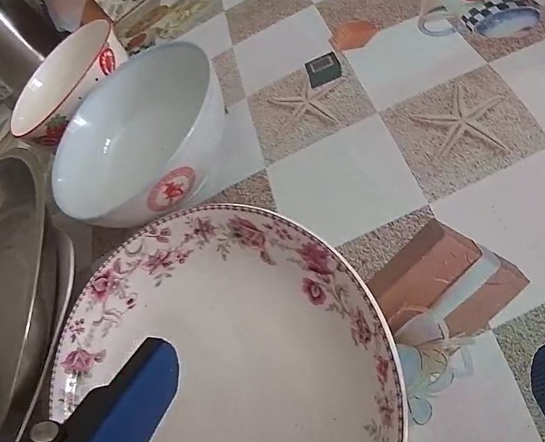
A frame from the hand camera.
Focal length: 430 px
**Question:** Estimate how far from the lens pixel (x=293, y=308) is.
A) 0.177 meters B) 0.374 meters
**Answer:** A

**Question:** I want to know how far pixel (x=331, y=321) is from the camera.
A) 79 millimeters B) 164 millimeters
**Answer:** B

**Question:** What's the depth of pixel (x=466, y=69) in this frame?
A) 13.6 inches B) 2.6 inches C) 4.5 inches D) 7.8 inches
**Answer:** D

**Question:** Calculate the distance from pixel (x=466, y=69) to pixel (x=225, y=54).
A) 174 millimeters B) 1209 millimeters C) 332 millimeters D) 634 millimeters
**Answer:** A

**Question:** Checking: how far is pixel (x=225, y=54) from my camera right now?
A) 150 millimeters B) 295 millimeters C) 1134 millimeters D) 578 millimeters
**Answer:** B

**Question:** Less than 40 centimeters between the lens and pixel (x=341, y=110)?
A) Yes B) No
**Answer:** A

